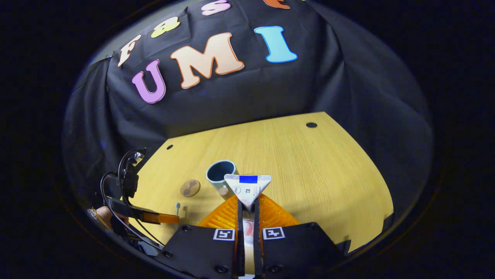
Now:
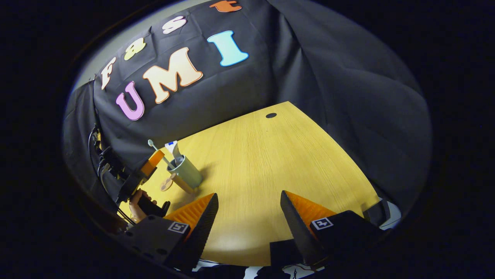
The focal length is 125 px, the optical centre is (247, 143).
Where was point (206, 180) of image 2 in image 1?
hidden
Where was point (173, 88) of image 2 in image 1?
[206, 74]
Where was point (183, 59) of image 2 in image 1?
[224, 45]
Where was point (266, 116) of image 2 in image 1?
[306, 125]
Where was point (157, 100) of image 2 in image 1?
[184, 85]
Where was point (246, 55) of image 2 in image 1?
[294, 56]
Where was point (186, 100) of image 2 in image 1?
[218, 90]
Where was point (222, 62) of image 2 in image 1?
[268, 58]
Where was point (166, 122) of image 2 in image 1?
[188, 110]
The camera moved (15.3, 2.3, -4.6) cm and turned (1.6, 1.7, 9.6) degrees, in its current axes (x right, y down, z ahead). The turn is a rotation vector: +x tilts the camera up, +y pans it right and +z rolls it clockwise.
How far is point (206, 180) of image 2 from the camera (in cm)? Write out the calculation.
Same point in image 1: hidden, so can't triangulate
Estimated depth ≈ 35.5 cm
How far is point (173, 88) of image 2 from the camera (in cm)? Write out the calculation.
Same point in image 1: (206, 74)
Lens distortion: too large to triangulate
Estimated depth ≈ 61.1 cm
